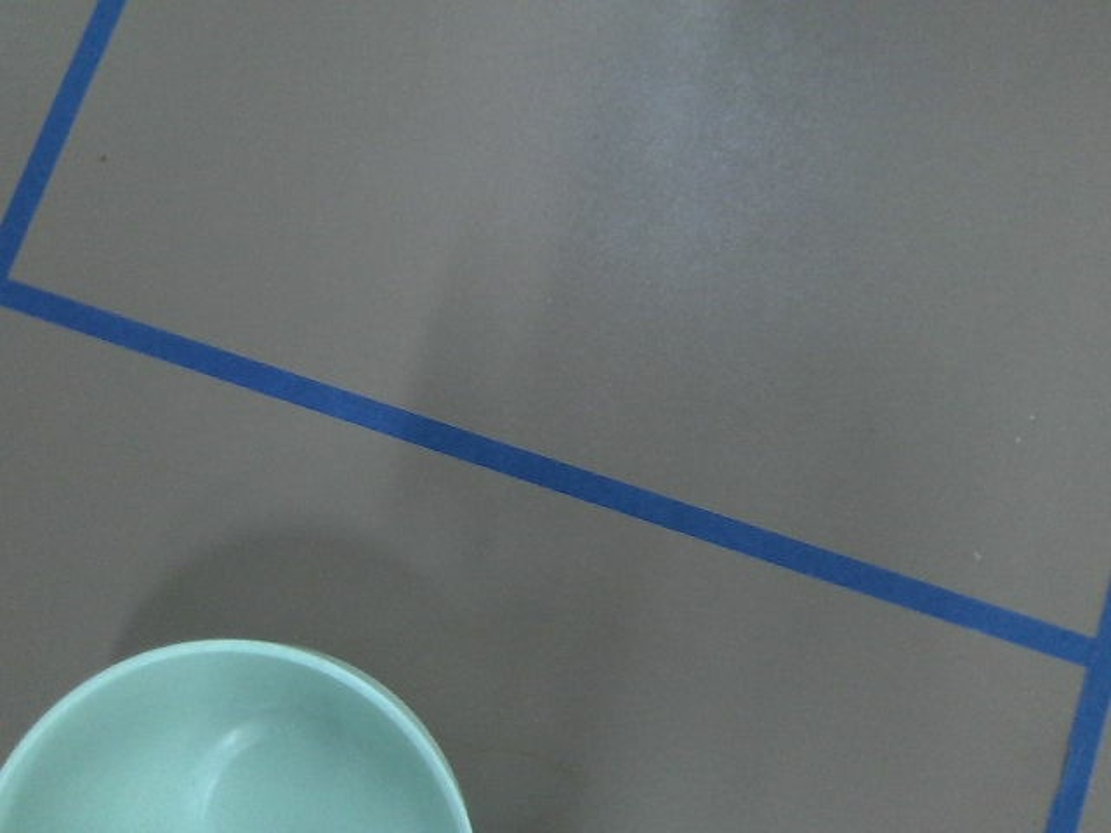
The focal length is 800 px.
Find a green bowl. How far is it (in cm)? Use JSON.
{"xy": [226, 736], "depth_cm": 25.6}
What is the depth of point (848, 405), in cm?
27.6
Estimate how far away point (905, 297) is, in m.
0.280
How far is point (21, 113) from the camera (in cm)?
29.2
